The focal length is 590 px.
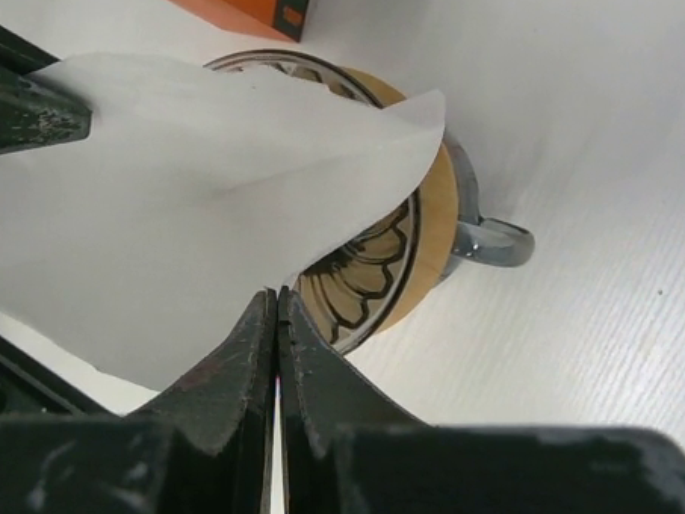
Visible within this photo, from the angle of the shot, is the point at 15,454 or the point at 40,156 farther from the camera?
the point at 40,156

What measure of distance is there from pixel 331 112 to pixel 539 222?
0.698ft

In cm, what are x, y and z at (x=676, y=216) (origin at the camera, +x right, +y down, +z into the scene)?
(16.7, -2.1, 30.9)

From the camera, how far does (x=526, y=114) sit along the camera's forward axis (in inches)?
12.70

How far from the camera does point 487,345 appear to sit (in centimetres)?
34.3

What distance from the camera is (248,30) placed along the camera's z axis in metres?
0.339

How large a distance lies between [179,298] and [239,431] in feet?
0.365

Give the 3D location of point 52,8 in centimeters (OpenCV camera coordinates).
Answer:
(-20.9, -17.9, 39.9)

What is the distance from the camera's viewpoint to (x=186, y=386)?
85 mm

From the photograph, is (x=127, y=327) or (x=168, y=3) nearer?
(x=127, y=327)

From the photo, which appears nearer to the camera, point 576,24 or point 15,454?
point 15,454

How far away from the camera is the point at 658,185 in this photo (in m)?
0.310

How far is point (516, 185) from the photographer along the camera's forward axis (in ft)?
1.078

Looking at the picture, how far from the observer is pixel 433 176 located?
0.771 ft

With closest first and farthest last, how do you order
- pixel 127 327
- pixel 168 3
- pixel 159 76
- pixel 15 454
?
pixel 15 454
pixel 159 76
pixel 127 327
pixel 168 3

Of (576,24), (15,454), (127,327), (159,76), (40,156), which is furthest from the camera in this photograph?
(576,24)

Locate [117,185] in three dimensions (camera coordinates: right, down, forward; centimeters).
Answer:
(-6.3, -2.0, 16.0)

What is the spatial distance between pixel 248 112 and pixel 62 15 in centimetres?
33.7

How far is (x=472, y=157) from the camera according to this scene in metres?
0.333

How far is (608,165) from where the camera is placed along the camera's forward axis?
0.315 meters

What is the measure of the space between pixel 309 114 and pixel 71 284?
9.2 centimetres

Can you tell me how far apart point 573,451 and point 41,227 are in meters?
0.170

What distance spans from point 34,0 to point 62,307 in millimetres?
332
